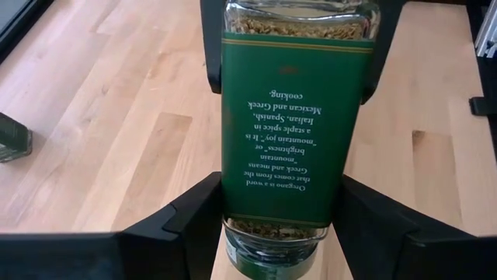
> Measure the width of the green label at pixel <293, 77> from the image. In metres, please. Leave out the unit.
0.040
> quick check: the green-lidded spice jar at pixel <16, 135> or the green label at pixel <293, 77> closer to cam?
green label
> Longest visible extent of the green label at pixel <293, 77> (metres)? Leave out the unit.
0.059
